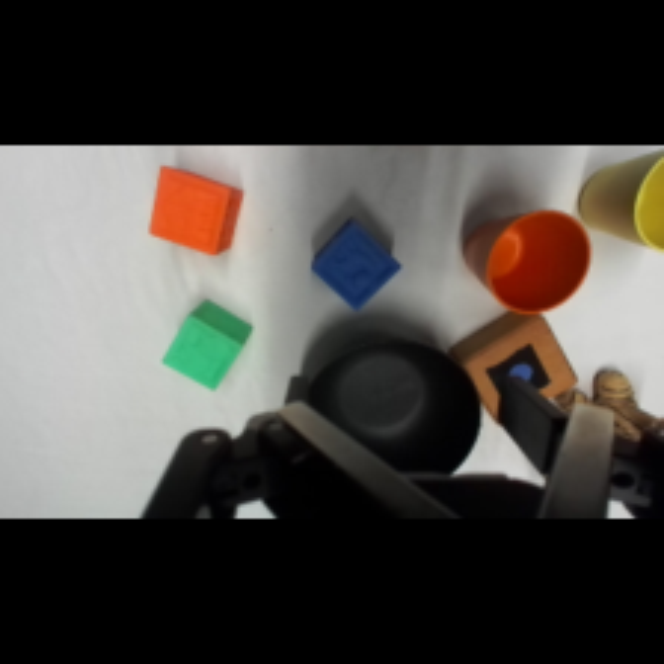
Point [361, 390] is zero centimetres above the table.
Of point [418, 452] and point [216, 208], point [216, 208] is higher.
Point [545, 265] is four centimetres above the table.
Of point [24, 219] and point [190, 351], point [24, 219] is lower.
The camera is thirty-six centimetres above the table.
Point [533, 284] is four centimetres above the table.
